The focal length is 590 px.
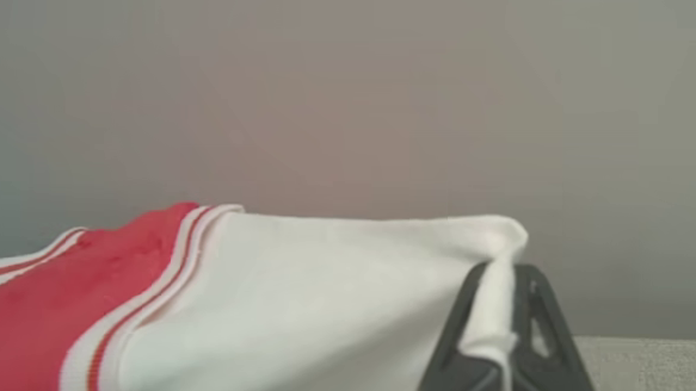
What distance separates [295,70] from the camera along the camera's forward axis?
1.298 feet

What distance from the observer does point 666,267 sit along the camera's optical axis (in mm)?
425

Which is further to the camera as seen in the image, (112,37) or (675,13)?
(112,37)

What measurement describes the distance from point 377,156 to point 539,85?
4.99 inches

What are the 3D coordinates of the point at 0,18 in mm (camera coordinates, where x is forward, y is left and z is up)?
(425, 214, 111)

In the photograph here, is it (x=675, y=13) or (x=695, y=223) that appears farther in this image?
(x=695, y=223)

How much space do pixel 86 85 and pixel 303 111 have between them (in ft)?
0.489

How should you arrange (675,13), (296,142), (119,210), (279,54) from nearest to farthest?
(675,13)
(279,54)
(296,142)
(119,210)

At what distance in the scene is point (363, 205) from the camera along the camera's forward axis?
1.496ft

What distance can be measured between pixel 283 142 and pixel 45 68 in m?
0.161

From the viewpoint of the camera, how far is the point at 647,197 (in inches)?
15.28

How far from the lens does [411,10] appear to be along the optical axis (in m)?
0.346

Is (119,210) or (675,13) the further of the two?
(119,210)

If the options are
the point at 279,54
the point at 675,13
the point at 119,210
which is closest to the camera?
the point at 675,13

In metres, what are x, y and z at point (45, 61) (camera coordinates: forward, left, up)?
(0.441, 0.195, 0.088)

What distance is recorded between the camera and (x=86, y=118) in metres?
0.467

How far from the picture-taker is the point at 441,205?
17.26 inches

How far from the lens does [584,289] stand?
1.513ft

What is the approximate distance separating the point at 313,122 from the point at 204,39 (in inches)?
3.24

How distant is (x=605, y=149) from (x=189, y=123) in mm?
291

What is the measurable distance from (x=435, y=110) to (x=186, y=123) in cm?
17.8

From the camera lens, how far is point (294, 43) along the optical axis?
38.2cm

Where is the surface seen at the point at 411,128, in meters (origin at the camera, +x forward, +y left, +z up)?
(0.401, -0.043, 0.046)
